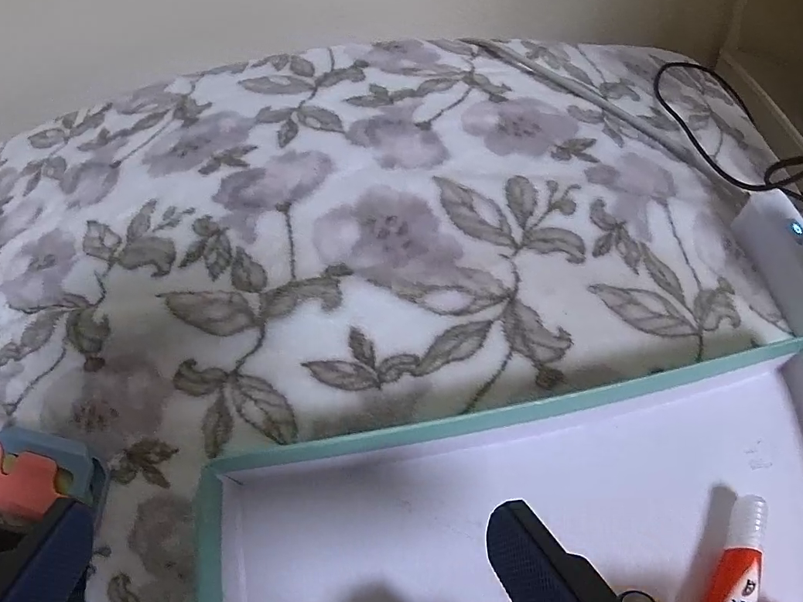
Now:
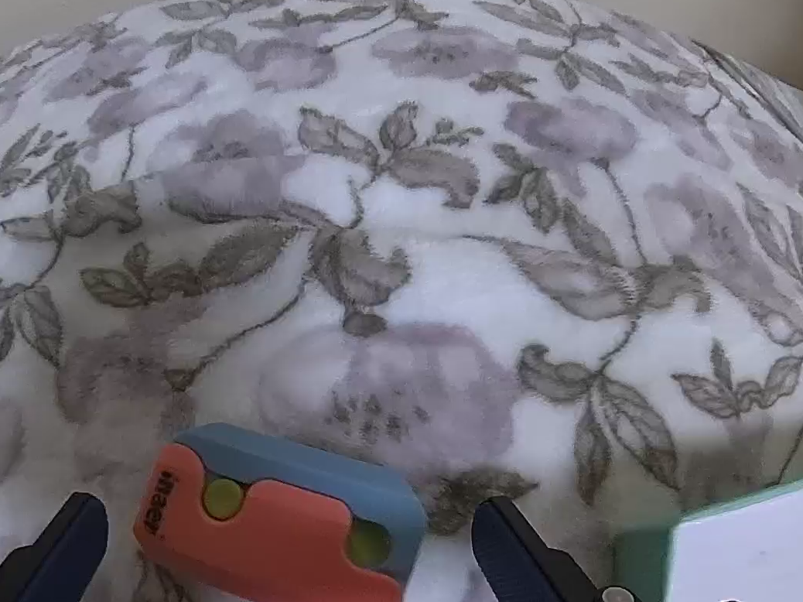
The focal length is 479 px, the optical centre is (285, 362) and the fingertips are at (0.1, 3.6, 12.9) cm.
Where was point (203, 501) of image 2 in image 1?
[0, 466]
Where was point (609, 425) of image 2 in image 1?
[236, 407]
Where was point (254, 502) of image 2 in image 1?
[19, 463]
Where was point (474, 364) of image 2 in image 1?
[146, 378]
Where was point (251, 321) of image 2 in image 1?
[42, 371]
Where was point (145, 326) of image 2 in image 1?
out of view
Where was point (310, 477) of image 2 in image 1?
[42, 448]
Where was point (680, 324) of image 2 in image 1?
[308, 323]
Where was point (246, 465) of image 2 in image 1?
[18, 445]
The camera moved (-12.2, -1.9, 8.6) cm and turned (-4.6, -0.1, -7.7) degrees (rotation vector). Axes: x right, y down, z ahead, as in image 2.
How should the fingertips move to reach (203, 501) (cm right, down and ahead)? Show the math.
Match in image 1: (0, 466)
Lens distortion: too large to triangulate
Estimated depth: about 11.5 cm
Right of the camera: about -2.1 cm
Down from the camera: about 3.5 cm
From the fingertips = (right, down, depth) - fingertips = (-2.1, 3.5, 11.5) - (0.1, 3.6, 12.9) = (-2.2, -0.1, -1.4) cm
Would closing now pinch that exact spot? maybe
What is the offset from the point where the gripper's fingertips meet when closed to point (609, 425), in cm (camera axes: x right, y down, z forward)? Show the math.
Match in image 1: (236, 407)
Lens distortion: too large to triangulate
Estimated depth: about 12.1 cm
Right of the camera: about 9.9 cm
Down from the camera: about 1.9 cm
From the fingertips = (right, down, depth) - fingertips = (9.9, 1.9, 12.1) - (0.1, 3.6, 12.9) = (9.8, -1.7, -0.8) cm
Would closing now pinch that exact spot? no
